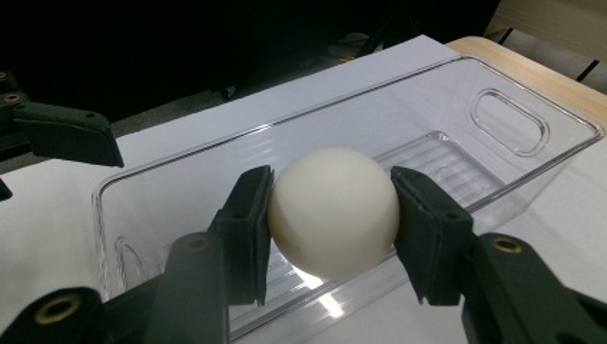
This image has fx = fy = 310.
the depth at the point at <151, 228>? 7.6 in
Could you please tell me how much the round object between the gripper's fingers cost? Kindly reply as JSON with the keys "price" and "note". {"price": null, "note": "The price can't be told from the photo."}
the depth at the smooth off-white ball located at <332, 211>? 2.8 in
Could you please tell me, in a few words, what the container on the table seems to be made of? Clear, rigid plastic
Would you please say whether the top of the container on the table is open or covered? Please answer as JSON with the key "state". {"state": "open"}
Looking at this photo, what's the depth of the point at <221, 116>? 12.2 in
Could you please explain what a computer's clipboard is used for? A computer's clipboard temporarily holds copied or cut content so that it can be pasted elsewhere.
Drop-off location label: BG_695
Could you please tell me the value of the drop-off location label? The drop-off location label is BG_695.
